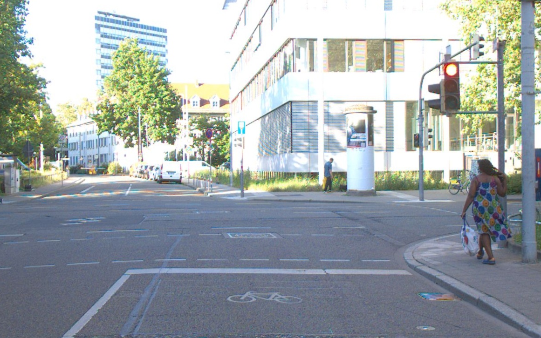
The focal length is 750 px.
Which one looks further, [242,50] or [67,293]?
[242,50]

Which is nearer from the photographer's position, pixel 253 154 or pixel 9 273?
pixel 9 273

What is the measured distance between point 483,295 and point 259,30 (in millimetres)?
56274

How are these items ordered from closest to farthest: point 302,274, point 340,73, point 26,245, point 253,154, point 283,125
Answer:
point 302,274
point 26,245
point 340,73
point 283,125
point 253,154

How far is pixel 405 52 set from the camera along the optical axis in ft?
158

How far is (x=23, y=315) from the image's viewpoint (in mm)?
8242

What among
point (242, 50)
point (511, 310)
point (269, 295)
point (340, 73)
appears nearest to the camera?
point (511, 310)

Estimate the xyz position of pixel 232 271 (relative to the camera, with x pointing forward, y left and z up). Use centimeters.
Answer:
(1115, 56, -145)

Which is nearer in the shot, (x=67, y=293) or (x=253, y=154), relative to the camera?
(x=67, y=293)

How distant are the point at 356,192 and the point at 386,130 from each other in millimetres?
12540

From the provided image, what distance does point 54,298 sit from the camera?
29.9 ft

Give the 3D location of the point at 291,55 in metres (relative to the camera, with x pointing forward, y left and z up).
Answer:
(47.27, -1.31, 6.80)

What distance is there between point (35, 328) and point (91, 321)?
1.81 ft

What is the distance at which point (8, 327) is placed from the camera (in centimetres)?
762

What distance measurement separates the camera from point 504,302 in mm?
8548

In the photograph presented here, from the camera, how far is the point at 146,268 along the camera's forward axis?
11464 millimetres

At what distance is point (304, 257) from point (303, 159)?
112ft

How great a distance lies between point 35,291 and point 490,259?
668 centimetres

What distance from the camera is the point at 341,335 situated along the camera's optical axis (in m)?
7.10

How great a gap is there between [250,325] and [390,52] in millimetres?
42149

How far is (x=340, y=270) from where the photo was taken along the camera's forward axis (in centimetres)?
1141

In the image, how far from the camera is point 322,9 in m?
43.3

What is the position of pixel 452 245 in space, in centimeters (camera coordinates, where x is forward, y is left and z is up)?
(1442, -348, -139)
